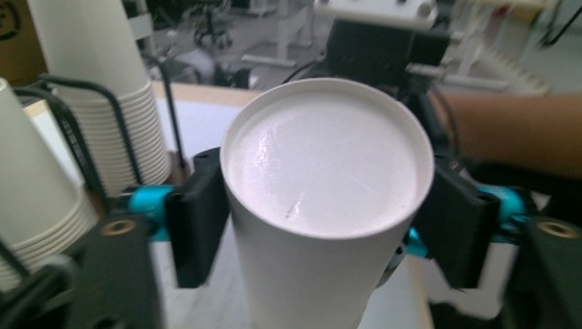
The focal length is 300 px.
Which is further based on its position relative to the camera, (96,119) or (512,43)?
(512,43)

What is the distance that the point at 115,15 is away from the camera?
22.6 centimetres

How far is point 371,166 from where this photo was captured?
0.085 meters

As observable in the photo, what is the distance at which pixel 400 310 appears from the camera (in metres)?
0.226

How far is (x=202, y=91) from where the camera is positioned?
55.5cm

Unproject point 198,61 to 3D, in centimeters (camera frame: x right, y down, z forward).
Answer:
(-58.9, -65.9, 188.8)

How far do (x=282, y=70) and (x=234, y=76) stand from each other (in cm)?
70.2

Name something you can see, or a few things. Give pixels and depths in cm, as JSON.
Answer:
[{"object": "cup", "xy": [330, 165], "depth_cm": 8.6}]

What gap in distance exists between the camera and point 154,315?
0.047m

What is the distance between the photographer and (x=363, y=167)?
8.5 cm

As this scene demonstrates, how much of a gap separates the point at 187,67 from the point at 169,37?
1.631m

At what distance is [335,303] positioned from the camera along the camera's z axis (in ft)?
0.287

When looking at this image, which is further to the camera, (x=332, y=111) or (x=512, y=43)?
(x=512, y=43)

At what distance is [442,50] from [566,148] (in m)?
0.220

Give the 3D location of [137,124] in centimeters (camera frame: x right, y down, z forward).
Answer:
(-13.4, -3.5, 25.9)

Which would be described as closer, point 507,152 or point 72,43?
point 72,43

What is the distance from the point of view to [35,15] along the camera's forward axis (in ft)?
0.688

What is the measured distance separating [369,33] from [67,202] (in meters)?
0.226
